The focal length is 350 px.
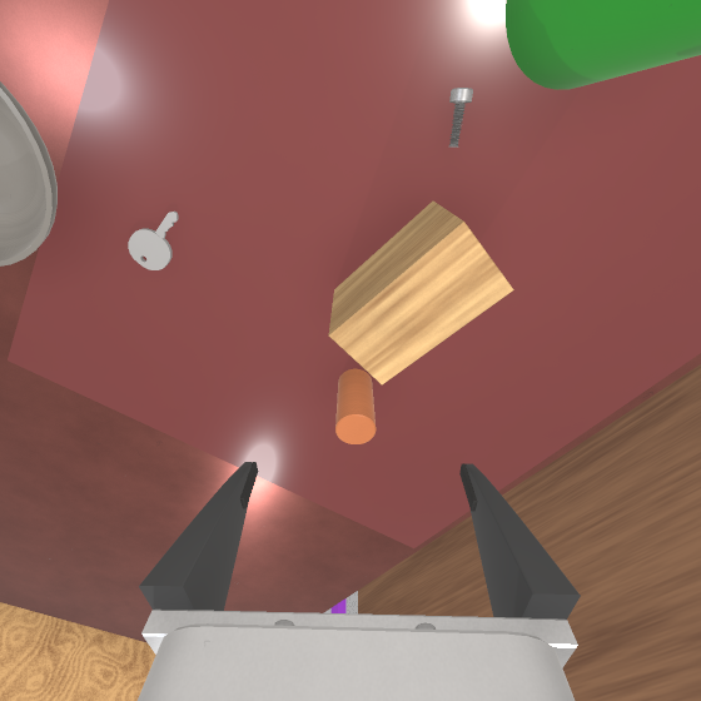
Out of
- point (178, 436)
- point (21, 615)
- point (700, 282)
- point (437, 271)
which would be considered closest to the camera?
point (437, 271)

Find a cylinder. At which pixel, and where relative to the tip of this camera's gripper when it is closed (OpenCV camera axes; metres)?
(354, 407), offset (0.000, -0.009, 0.095)

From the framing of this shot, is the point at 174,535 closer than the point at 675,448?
Yes

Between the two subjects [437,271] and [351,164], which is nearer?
[437,271]

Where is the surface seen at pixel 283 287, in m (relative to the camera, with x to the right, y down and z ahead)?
(-0.047, -0.044, 0.244)

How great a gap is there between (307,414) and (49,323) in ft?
0.679

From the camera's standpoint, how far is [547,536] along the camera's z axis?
561mm

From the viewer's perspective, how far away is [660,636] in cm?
40.2

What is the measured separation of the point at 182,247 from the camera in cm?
23.0

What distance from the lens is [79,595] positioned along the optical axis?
46.4 cm

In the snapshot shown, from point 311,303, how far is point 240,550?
1.078ft

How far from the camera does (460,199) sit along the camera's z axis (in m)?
0.215

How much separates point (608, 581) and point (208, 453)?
54.5 cm

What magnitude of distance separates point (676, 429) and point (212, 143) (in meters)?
0.664

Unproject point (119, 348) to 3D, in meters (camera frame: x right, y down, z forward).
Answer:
(-0.180, -0.001, 0.270)

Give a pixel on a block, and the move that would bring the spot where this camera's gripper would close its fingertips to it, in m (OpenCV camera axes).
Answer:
(414,293), offset (0.029, -0.076, 0.031)

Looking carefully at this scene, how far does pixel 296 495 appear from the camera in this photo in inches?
14.10

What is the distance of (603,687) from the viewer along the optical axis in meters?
0.417

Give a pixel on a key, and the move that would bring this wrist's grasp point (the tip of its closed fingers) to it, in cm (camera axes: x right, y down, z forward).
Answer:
[153, 244], offset (-13.2, -11.7, 8.6)

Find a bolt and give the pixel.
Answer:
[460,103]

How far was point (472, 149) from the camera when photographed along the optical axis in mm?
201
